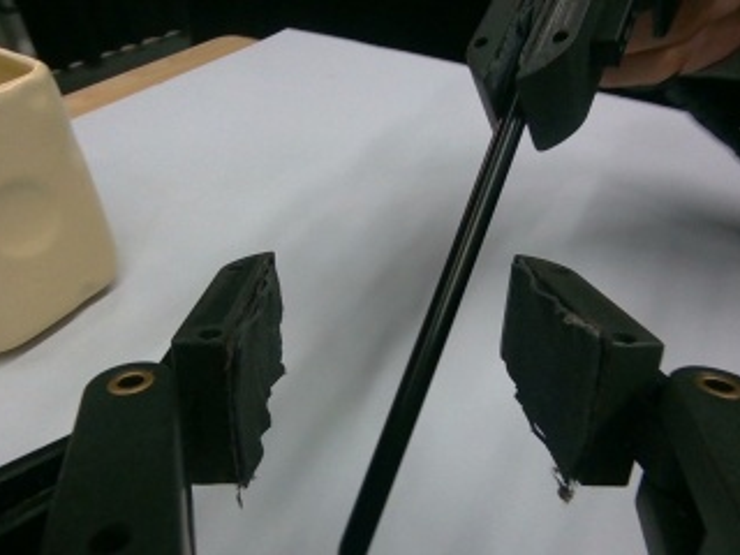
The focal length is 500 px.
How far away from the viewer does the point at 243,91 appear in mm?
450

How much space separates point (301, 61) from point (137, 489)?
1.701ft

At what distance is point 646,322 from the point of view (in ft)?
0.85

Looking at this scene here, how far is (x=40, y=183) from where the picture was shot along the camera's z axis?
197 millimetres

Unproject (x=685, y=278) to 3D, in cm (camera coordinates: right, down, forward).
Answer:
(17.4, 0.1, 28.5)

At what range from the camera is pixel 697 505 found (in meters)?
0.07

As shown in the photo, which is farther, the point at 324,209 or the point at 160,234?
the point at 324,209

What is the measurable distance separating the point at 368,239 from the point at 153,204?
0.14 metres

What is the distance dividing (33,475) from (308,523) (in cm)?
13.0

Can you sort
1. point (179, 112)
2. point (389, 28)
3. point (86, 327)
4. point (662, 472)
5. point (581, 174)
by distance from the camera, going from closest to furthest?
point (662, 472) → point (86, 327) → point (581, 174) → point (179, 112) → point (389, 28)

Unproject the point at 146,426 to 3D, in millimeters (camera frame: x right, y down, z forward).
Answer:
(-28, 18, 61)

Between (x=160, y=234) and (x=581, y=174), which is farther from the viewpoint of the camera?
(x=581, y=174)

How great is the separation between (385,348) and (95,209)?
0.492 ft

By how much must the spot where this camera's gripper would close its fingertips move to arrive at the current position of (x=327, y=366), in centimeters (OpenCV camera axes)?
(-2.4, 3.3, 11.3)

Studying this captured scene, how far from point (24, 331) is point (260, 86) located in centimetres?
32.0

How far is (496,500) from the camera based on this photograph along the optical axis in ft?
0.61

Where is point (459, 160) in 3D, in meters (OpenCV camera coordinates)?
(0.064, -0.085, 0.370)

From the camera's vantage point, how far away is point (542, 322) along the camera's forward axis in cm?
9.0

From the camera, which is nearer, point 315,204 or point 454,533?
point 454,533

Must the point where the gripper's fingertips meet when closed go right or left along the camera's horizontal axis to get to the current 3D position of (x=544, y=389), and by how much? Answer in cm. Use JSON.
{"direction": "right", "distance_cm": 2.6}

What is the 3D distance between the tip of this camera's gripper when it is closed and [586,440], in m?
0.05

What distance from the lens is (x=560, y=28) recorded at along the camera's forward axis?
0.10 m

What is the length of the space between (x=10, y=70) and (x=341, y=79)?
0.31 metres

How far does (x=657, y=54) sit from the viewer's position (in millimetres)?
186

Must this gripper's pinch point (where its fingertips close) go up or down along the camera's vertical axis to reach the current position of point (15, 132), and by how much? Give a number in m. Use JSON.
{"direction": "up", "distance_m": 0.062}

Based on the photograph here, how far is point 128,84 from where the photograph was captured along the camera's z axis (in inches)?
19.90

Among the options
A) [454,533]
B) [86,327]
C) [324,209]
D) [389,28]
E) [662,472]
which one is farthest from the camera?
[389,28]
